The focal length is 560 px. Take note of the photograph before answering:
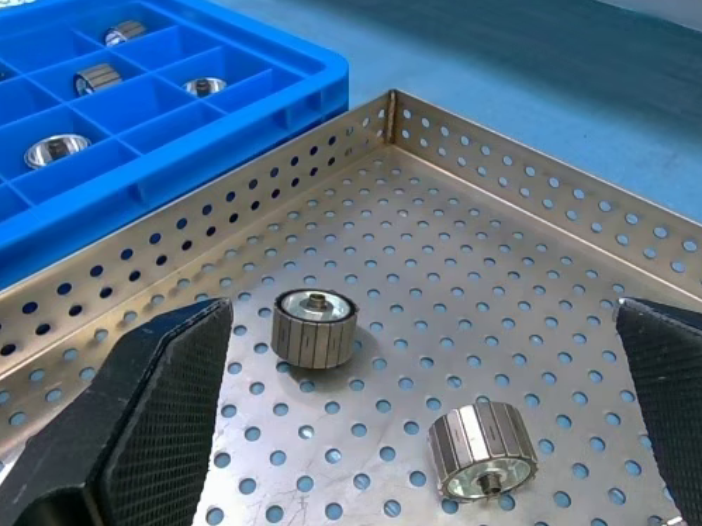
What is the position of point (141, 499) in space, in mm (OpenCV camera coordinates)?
(-24, 27, 63)

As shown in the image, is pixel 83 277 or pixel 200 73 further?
pixel 200 73

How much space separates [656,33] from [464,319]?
1.258 ft

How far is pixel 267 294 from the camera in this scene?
0.877 feet

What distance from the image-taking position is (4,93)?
33.9 cm

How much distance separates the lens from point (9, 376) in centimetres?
23.2

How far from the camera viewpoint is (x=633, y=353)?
9.2cm

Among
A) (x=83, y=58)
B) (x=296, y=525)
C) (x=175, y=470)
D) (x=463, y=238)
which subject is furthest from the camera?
(x=83, y=58)

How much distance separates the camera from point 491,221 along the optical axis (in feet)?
1.013

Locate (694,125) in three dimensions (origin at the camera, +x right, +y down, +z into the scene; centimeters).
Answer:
(23.6, -9.4, 37.5)

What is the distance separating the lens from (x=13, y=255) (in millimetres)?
218

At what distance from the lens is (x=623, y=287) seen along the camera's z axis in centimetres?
27.1

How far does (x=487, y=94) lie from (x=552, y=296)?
193 millimetres

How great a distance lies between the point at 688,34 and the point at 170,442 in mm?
563

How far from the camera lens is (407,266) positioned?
0.282 m

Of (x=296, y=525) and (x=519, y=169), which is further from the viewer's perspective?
(x=519, y=169)

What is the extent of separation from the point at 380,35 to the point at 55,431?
0.471 m

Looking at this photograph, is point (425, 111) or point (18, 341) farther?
point (425, 111)

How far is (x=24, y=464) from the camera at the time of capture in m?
0.058

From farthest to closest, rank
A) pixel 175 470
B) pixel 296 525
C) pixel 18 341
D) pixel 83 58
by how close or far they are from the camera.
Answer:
pixel 83 58 > pixel 18 341 > pixel 296 525 > pixel 175 470

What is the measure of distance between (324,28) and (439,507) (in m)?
0.416

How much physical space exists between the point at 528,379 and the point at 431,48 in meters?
0.320

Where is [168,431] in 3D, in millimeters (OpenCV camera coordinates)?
(-23, 22, 72)
